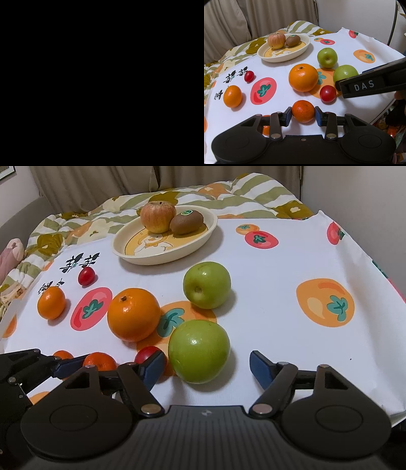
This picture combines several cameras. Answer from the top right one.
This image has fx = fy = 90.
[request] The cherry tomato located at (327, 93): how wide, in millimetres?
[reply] 32 millimetres
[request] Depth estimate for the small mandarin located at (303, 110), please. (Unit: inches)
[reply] 5.2 inches or so.
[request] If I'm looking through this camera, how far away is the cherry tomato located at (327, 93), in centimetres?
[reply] It's roughly 16.4 centimetres from the lens.
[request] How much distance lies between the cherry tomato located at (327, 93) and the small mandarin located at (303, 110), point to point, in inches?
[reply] That's roughly 2.3 inches.
